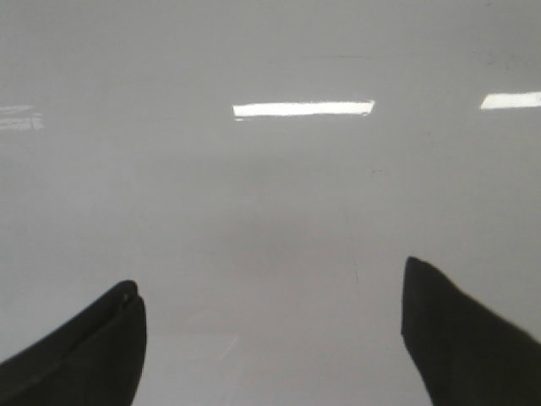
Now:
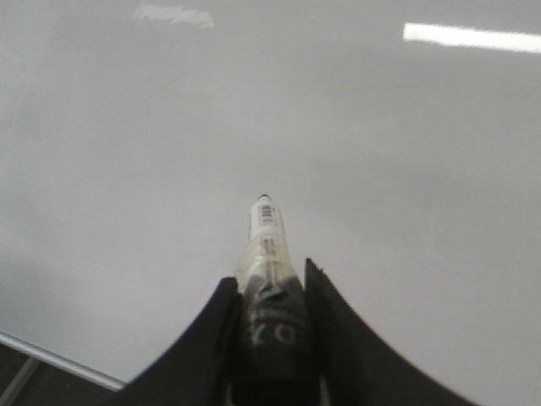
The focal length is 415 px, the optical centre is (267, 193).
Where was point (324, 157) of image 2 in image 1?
[149, 132]
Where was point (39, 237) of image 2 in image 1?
out of view
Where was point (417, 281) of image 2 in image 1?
[248, 218]
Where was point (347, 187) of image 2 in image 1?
[175, 153]
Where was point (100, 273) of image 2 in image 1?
out of view
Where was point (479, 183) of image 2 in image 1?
[270, 125]
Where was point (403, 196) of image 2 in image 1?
[220, 149]
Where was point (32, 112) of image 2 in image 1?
out of view
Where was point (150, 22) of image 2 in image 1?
out of view
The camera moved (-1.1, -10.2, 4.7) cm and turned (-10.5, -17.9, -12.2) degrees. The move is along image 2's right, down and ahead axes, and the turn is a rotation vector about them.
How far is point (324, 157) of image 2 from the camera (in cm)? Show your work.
In image 1: (149, 132)
Lens distortion: small
With the camera's turn undone = (149, 132) rotated by (10.5, 17.9, 12.2) degrees = (303, 44)
Parallax in y = 44 - 157 = -113 px
Pixels from centre = 44 - 193 = -149 px
Depth = (focal length * move down - pixels from centre * move ahead) / parallax = (415 * (-10.2) - (-149) * 4.7) / (-113) = (-4233 - (-700.3)) / (-113) = -3532.7 / (-113) = 31.3 cm
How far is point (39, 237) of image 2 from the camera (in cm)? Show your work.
In image 1: out of view, so can't triangulate
Depth by eye ≈ 44.9 cm
